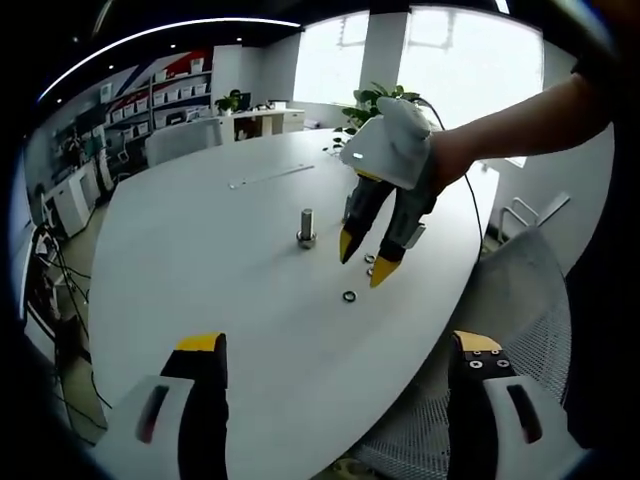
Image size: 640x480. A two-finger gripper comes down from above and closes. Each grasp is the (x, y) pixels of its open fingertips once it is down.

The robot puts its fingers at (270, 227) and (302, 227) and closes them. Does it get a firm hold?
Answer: No

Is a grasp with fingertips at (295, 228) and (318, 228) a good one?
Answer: Yes

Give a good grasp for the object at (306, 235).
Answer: [[290, 227], [322, 226]]

